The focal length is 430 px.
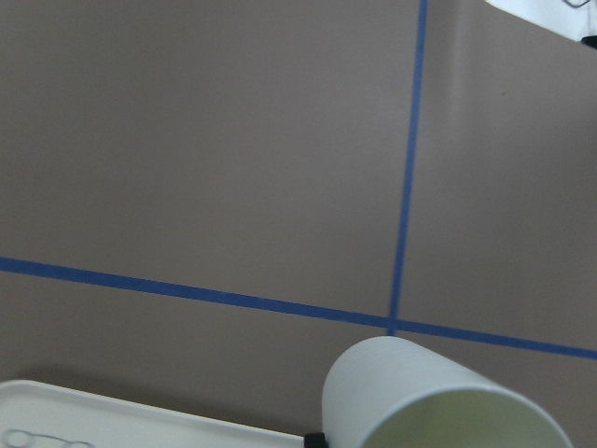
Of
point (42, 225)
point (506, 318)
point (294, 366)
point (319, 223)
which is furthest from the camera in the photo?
point (506, 318)

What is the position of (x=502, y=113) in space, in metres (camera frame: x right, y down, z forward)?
(0.243, -0.135, 0.517)

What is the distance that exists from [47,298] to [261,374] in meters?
0.18

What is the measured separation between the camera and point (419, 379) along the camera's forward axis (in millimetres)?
154

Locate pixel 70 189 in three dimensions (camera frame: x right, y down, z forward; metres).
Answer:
(-0.180, -0.030, 0.342)

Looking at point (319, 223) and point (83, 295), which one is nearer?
point (83, 295)

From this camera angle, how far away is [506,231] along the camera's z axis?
19.37 inches

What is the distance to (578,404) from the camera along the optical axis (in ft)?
1.61

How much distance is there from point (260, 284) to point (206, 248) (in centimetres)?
5.7

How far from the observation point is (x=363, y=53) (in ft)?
1.51

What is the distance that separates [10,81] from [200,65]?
0.496ft

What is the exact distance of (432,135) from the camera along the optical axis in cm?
47.5

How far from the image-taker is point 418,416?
179 millimetres

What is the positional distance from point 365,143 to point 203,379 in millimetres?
270

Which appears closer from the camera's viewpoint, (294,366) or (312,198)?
(294,366)

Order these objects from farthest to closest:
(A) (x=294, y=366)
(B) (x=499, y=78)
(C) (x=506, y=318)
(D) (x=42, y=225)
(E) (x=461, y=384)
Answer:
(B) (x=499, y=78) → (C) (x=506, y=318) → (A) (x=294, y=366) → (D) (x=42, y=225) → (E) (x=461, y=384)

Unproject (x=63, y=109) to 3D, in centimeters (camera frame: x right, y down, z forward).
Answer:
(-18.9, -9.4, 34.9)

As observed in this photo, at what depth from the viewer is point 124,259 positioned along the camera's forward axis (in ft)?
1.14

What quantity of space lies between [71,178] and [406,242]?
31.1 cm

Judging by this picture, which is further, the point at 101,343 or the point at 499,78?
the point at 499,78

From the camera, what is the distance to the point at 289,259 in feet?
1.30

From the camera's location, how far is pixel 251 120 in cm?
40.4

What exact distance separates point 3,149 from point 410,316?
1.253ft
